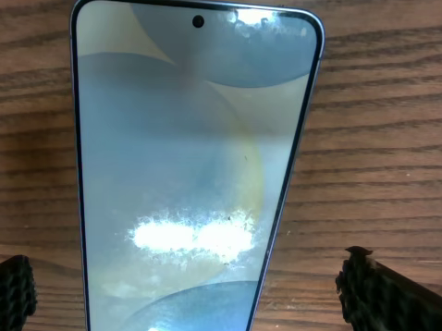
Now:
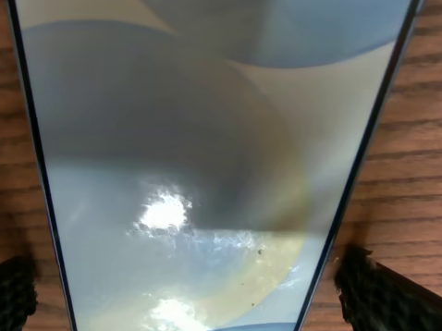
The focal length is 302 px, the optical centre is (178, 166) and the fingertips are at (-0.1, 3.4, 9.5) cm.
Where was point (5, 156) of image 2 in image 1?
[49, 142]
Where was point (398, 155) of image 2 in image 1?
[325, 152]
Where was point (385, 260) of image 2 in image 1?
[324, 234]
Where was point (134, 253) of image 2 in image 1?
[139, 218]
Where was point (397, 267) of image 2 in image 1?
[333, 240]
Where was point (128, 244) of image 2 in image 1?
[135, 209]
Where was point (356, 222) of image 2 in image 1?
[301, 202]
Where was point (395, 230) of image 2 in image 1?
[329, 210]
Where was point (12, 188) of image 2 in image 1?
[52, 166]
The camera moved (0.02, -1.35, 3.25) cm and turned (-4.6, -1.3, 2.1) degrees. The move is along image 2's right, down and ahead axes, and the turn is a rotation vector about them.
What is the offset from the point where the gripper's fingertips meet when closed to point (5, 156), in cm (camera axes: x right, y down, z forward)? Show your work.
In image 1: (49, 142)
Lens distortion: small
Corrected for the turn = (49, 142) rotated by (4.6, 1.3, -2.1) degrees = (55, 122)
Parallax in x = 55 - 5 = 50 px
Pixels from centre = 55 - 178 = -123 px
Depth = (focal length * move right - pixels from centre * move ahead) / parallax = (302 * 0.02 - (-123) * 3.25) / 50 = (6.04 - (-399.75)) / 50 = 405.79 / 50 = 8.1 cm
Right of the camera = (x - centre x) * depth / focal length = (5 - 178) * 8.1 / 302 = -4.6 cm
Down from the camera = (y - centre y) * depth / focal length = (156 - 166) * 8.1 / 302 = -0.3 cm
From the fingertips = (right, down, depth) - fingertips = (-4.6, -0.3, 8.1) - (-0.1, 3.4, 9.5) = (-4.5, -3.7, -1.4) cm
Would closing now pinch that exact spot? no
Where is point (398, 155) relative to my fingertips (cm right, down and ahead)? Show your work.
In image 1: (325, 152)
Lens distortion: small
Corrected for the turn = (325, 152) rotated by (4.6, 1.3, -2.1) degrees = (334, 122)
Parallax in x = 334 - 398 = -64 px
Pixels from centre = 334 - 178 = 156 px
Depth = (focal length * move right - pixels from centre * move ahead) / parallax = (302 * 0.02 - 156 * 3.25) / (-64) = (6.04 - 507) / (-64) = -500.96 / (-64) = 7.8 cm
Right of the camera = (x - centre x) * depth / focal length = (398 - 178) * 7.8 / 302 = 5.7 cm
Down from the camera = (y - centre y) * depth / focal length = (155 - 166) * 7.8 / 302 = -0.3 cm
From the fingertips = (right, down, depth) - fingertips = (5.7, -0.3, 7.8) - (-0.1, 3.4, 9.5) = (5.8, -3.7, -1.7) cm
Would closing now pinch that exact spot? no
